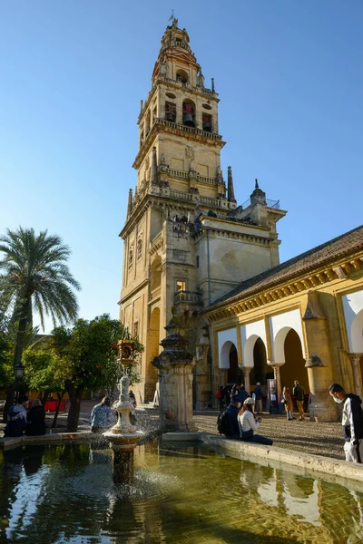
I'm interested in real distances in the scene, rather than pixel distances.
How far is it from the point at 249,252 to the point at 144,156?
17.4 metres

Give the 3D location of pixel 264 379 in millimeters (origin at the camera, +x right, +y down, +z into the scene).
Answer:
(5091, 6594, 22500)

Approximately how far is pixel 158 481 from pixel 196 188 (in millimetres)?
29658

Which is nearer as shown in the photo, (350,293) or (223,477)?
(223,477)

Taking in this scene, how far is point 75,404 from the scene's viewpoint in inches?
487

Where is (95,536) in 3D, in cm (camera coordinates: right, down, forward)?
(-82, 252, 350)

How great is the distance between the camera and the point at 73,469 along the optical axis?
6422mm

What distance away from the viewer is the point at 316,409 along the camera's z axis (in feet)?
44.2

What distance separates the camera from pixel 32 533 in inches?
140

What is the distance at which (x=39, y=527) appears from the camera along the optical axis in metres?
3.72

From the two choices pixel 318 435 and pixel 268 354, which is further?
pixel 268 354

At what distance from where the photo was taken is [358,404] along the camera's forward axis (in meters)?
5.55

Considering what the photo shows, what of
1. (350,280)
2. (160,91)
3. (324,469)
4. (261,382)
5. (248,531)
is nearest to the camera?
(248,531)

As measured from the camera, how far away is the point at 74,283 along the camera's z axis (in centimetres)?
1834

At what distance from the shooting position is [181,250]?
25891mm

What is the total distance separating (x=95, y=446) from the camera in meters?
8.93

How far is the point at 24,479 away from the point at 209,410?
15970mm

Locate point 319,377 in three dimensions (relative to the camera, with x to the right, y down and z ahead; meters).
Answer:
(5.17, 3.95, 13.72)

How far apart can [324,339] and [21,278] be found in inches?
537

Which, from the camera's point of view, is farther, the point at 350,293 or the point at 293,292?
the point at 293,292

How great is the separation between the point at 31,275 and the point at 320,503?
630 inches

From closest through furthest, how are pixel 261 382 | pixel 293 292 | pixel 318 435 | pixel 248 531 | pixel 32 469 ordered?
pixel 248 531 → pixel 32 469 → pixel 318 435 → pixel 293 292 → pixel 261 382

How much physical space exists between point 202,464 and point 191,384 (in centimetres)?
397
